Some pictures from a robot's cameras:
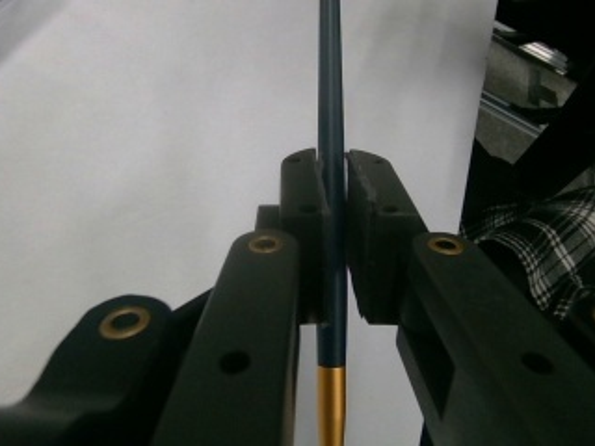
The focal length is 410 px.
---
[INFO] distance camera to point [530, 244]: 24.8 cm
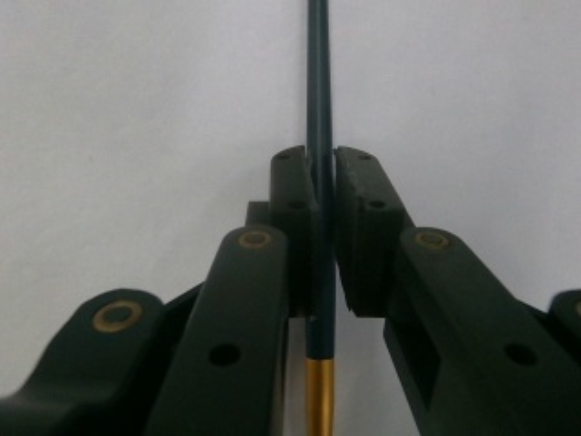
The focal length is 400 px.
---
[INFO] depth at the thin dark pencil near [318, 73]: 11.0 cm
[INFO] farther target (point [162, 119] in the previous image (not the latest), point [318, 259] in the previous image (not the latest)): point [162, 119] in the previous image (not the latest)
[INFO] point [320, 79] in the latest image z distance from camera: 11.0 cm
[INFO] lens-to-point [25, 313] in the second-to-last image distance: 14.9 cm
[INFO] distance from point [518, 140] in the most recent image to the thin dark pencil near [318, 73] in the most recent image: 6.1 cm
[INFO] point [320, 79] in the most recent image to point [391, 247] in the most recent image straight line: 5.4 cm
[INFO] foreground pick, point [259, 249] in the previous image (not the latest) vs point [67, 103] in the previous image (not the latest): point [259, 249] in the previous image (not the latest)
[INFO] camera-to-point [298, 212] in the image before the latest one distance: 8.8 cm
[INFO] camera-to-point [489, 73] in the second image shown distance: 11.3 cm
